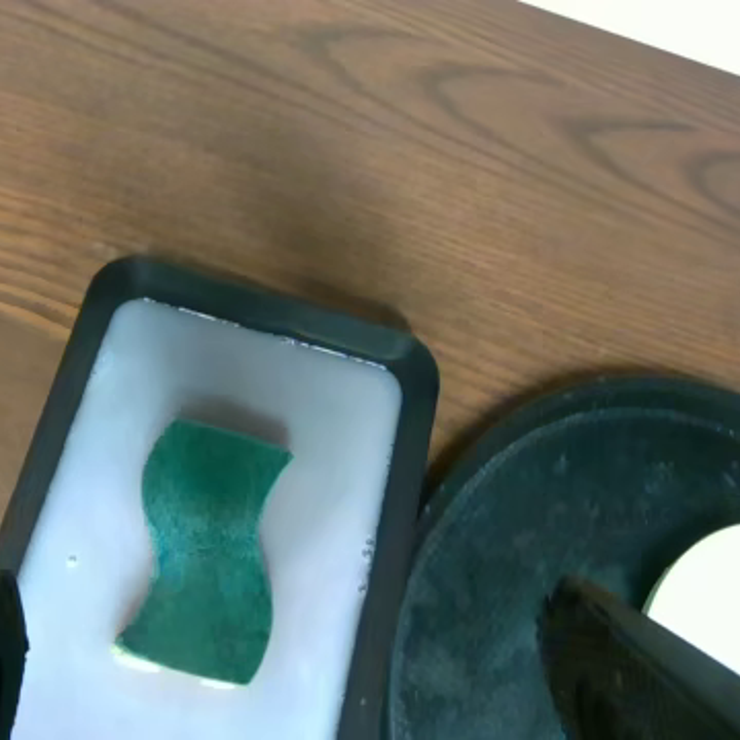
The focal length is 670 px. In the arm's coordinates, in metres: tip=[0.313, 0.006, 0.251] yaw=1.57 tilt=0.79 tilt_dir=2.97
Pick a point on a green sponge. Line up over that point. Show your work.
Green sponge: pixel (200, 630)
Spot straight below the gripper: (193, 596)
Gap right in the image ≈ 0.004 m
Gap up in the image ≈ -0.015 m
Image right, in the arm's axes = (cos(yaw), sin(yaw)) = (cos(1.57), sin(1.57)) = (0.001, 1.000)
Image up, in the arm's axes = (-sin(yaw), cos(yaw)) = (-1.000, 0.001)
Move = gap right × image right + gap up × image up = 0.004 × (0.001, 1.000) + (-0.015) × (-1.000, 0.001) = (0.015, 0.004) m
Target = tip + move = (0.313, 0.006) + (0.015, 0.004) = (0.328, 0.010) m
Distance to move = √(0.015² + 0.004²) = 0.016 m
Lined up to begin with (within 0.02 m)? 0.016 < 0.02, so yes
